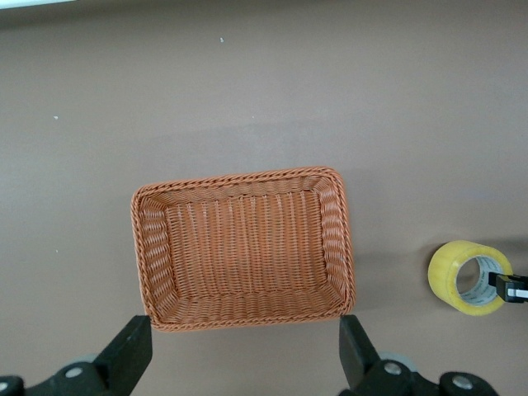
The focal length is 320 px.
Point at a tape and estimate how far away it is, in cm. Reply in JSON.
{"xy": [481, 300], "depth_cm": 52.4}
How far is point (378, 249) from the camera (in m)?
0.555
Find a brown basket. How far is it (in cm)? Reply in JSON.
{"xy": [248, 249], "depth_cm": 55.2}
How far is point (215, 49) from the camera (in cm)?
54.3
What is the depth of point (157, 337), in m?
0.568
